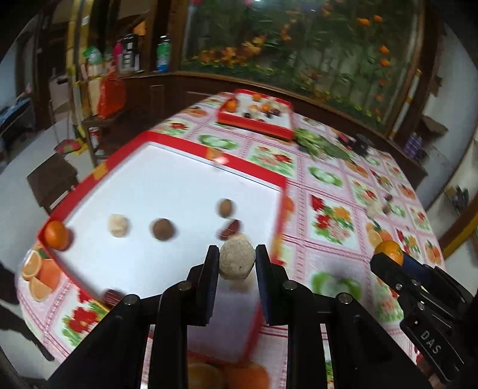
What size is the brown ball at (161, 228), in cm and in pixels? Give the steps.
Physical span ≈ 2.5 cm
Opposite edges: (157, 219), (168, 240)
Span in the image = √((168 - 157)² + (240 - 219)²) = 24 px
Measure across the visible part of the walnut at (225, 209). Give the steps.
Physical span ≈ 2.4 cm
Opposite edges: (225, 198), (225, 218)
Span in the image = 218 - 198 = 20 px
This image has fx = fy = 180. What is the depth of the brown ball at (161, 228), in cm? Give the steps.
Distance from the camera = focal length · physical span / span in the image = 180 · 2.5 / 24 = 18.8 cm
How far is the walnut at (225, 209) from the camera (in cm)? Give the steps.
Distance from the camera = focal length · physical span / span in the image = 180 · 2.4 / 20 = 21.6 cm
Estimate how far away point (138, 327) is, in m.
0.05
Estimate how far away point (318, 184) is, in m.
0.34
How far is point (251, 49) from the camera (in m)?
0.94
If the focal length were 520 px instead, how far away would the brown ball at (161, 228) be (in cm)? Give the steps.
Distance from the camera = focal length · physical span / span in the image = 520 · 2.5 / 24 = 54.2 cm
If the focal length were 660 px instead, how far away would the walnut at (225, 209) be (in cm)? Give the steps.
Distance from the camera = focal length · physical span / span in the image = 660 · 2.4 / 20 = 79.2 cm
